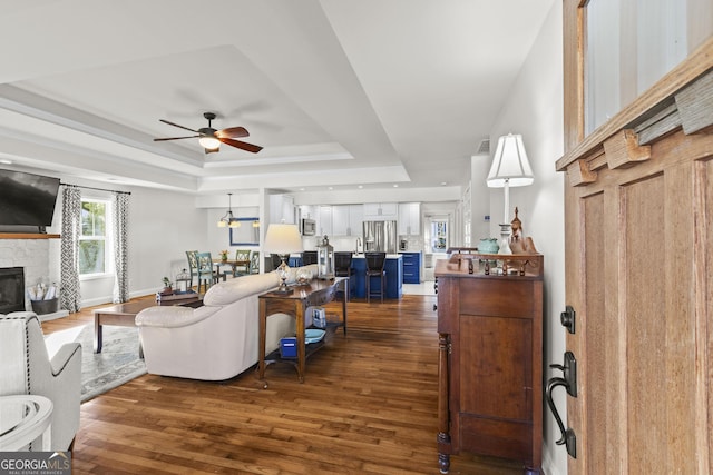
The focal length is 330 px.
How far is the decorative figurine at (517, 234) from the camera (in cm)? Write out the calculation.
Edges: (515, 207), (535, 254)
Actual size: about 30.2 cm
Apparent size = sqrt((535 - 515)^2 + (254 - 207)^2) = 51 px
Distance from the camera = focal length * actual size / apparent size = 330 * 30.2 / 51 = 195.4 cm
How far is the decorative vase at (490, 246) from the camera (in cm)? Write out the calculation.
Edges: (477, 247), (499, 247)
Actual size: about 12.8 cm
Apparent size = 499 - 477 = 22 px
Distance from the camera = focal length * actual size / apparent size = 330 * 12.8 / 22 = 192.0 cm
